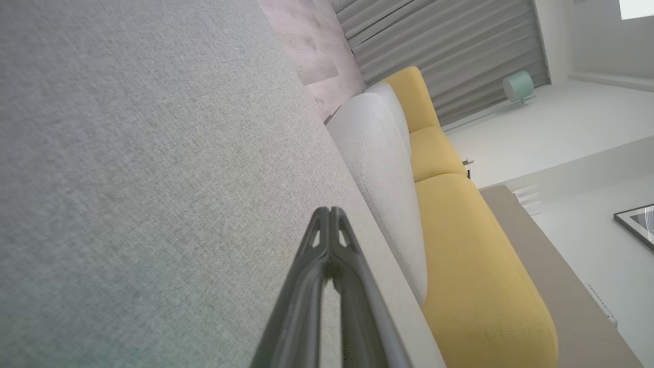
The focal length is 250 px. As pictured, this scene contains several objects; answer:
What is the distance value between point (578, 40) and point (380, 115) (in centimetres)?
325.9

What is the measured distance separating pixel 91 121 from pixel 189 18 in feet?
0.42

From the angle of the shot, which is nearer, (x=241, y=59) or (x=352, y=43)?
(x=241, y=59)

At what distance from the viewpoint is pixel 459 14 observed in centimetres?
282.2

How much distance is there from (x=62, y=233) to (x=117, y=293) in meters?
0.03

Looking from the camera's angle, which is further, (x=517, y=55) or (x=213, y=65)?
(x=517, y=55)

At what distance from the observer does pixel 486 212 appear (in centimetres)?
119.9

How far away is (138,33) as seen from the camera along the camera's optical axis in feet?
0.46

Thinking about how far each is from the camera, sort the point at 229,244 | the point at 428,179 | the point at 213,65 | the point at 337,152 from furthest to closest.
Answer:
the point at 428,179
the point at 337,152
the point at 213,65
the point at 229,244

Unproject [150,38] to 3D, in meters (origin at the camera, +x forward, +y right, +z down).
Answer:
(0.146, -0.107, -0.095)

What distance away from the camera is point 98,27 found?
0.12 metres

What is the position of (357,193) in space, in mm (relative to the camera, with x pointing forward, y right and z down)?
(402, 49, -2)

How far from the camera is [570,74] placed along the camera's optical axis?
9.247ft

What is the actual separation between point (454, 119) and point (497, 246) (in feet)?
9.59

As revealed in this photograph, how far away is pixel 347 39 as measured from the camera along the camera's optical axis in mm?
3187

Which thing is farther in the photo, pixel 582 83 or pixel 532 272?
pixel 582 83

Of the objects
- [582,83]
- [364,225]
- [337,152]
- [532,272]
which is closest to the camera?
[364,225]

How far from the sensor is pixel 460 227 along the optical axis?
111.9 cm

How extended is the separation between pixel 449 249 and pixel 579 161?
136.8 cm

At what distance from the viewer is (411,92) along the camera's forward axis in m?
2.62

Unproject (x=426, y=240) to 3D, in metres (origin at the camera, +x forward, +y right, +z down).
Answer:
(1.141, 0.460, 0.213)

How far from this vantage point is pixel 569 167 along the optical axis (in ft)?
5.28

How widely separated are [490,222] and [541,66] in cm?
308.2
